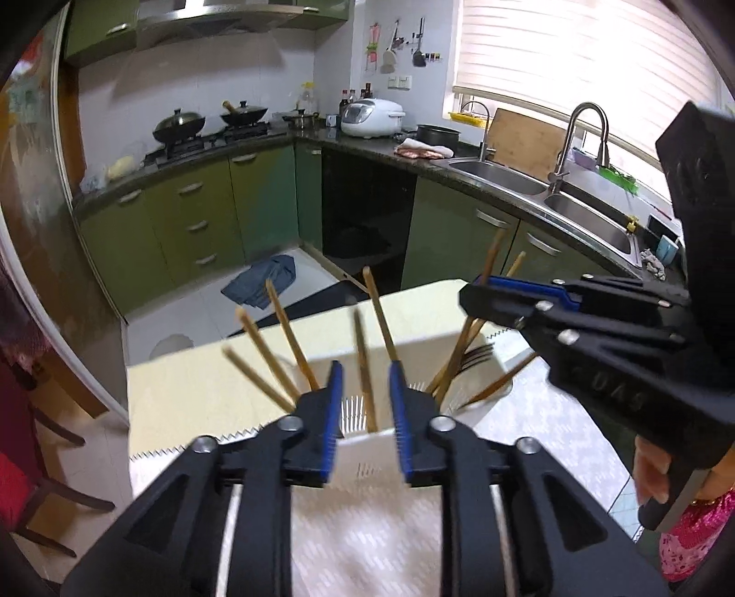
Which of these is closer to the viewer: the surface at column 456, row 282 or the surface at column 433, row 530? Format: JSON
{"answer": "surface at column 433, row 530"}
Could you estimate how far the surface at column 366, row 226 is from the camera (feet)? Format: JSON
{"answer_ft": 4.2}
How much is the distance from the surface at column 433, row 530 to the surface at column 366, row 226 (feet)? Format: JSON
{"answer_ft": 4.0}
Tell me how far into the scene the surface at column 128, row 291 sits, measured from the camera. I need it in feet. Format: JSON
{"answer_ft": 3.9}
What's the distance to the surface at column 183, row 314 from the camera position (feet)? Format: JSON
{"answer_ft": 4.6}
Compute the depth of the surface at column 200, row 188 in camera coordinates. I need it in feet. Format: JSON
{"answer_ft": 4.0}
